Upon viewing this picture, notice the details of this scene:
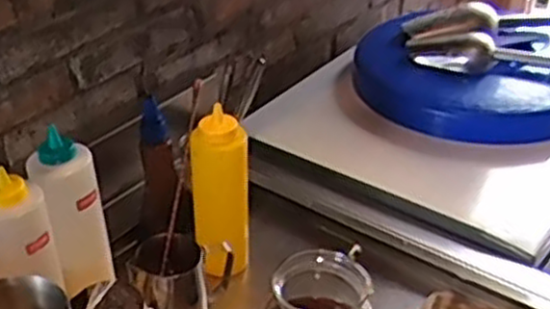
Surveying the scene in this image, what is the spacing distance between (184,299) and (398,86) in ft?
1.694

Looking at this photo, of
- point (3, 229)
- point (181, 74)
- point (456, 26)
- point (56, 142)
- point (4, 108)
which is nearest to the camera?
point (3, 229)

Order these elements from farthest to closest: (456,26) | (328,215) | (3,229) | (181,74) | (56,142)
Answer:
(456,26) → (181,74) → (328,215) → (56,142) → (3,229)

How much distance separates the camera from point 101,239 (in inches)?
32.73

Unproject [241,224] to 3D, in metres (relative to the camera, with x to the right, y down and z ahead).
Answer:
(-0.040, 0.084, 0.897)

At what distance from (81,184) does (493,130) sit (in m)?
0.618

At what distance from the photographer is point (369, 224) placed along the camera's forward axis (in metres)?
0.977

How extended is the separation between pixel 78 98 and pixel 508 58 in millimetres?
637

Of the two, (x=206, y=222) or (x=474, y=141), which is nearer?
(x=206, y=222)

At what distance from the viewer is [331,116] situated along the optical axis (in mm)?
1185

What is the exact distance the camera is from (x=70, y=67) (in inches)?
36.95

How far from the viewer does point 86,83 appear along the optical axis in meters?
0.967

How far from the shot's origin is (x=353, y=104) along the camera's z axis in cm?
121.7

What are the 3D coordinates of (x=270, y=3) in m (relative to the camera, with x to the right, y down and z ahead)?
(-0.010, -0.245, 1.244)

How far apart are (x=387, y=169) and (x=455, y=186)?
99 millimetres

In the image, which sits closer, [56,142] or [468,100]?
[56,142]

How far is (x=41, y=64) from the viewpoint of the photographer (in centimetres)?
89.6

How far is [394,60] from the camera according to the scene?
120.4cm

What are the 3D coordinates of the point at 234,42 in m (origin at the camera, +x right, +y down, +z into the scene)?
(-0.065, -0.175, 1.193)

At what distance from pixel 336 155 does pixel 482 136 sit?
8.35 inches

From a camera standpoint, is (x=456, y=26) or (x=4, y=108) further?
(x=456, y=26)

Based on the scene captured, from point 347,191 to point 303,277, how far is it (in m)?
0.237

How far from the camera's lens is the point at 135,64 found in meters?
1.026
